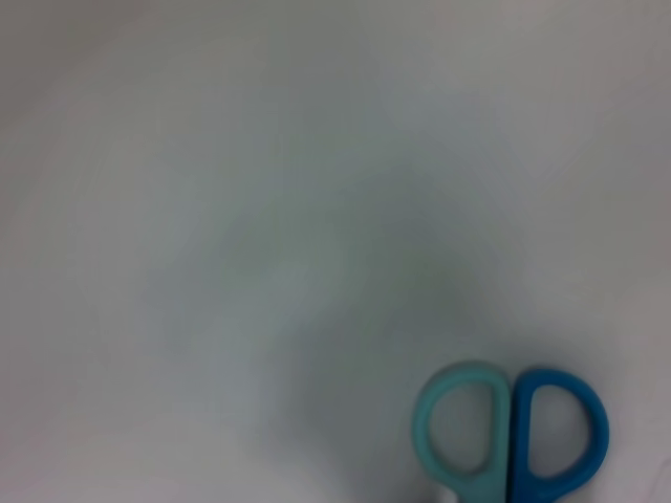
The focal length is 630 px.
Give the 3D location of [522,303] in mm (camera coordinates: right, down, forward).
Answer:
(49, 14, 174)

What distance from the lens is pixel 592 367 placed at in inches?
6.83

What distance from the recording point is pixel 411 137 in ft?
0.571

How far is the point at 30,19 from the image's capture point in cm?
17.8

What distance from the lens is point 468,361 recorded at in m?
0.175

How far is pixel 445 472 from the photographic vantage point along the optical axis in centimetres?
17.7

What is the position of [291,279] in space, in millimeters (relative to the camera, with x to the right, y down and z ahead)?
(-14, 7, 177)

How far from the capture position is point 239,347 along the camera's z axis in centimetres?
17.9

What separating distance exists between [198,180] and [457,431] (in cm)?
10.0

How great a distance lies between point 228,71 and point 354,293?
7.1 cm

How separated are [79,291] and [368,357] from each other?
0.084m

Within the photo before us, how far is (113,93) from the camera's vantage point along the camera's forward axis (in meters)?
0.178

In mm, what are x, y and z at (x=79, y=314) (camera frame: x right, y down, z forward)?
(-74, 18, 181)

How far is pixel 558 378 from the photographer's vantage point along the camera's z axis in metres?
0.173

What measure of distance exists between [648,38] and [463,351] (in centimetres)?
9.7

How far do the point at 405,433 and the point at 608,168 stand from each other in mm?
91

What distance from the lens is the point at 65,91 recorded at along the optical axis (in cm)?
17.9

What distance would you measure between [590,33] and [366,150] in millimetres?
67
